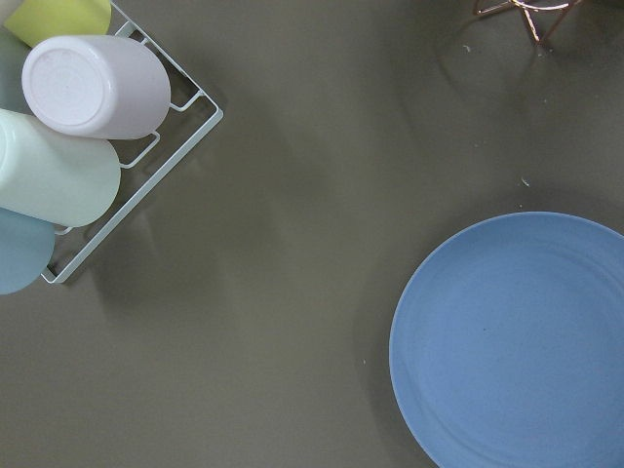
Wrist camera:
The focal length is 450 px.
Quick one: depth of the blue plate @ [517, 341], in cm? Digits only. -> 36.6
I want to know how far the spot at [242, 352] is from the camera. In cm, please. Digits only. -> 39.9
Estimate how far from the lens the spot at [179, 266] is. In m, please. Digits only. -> 0.413
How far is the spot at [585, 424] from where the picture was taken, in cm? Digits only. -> 35.3
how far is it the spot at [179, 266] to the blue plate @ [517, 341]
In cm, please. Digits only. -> 29.6
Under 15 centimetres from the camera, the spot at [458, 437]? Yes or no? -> no
